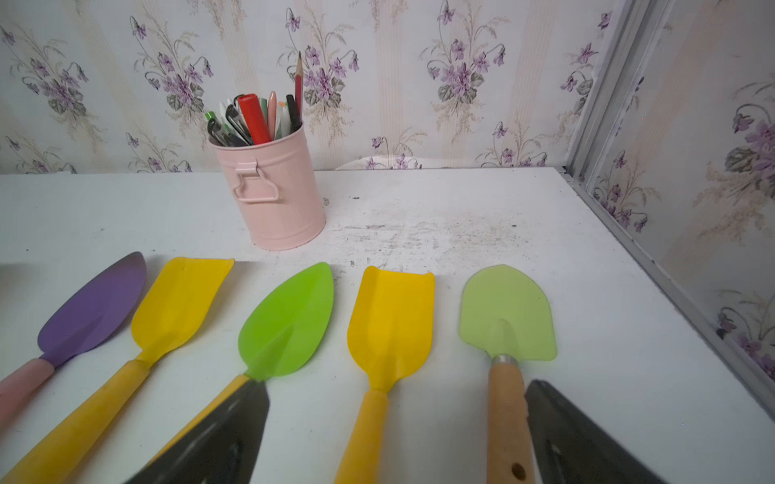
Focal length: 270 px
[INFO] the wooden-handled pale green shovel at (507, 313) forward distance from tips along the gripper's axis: 0.129 m.
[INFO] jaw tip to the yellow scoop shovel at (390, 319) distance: 0.134 m.
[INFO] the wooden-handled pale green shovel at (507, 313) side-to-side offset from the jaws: 0.107 m to the right.
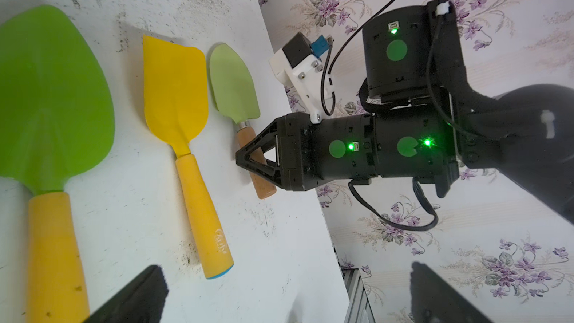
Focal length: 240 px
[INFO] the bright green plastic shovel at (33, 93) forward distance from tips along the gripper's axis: 0.082 m.
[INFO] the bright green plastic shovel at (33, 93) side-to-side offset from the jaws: 0.158 m to the left.
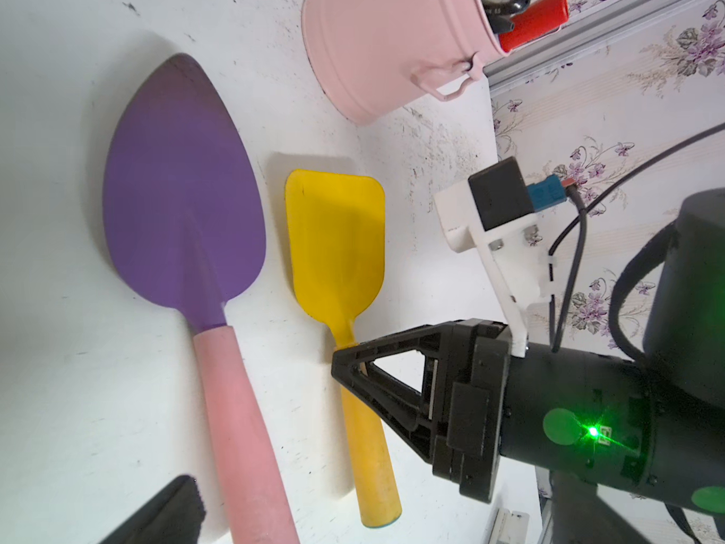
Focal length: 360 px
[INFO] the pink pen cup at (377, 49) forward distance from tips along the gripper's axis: 0.206 m.
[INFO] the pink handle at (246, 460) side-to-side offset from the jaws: 0.060 m to the left.
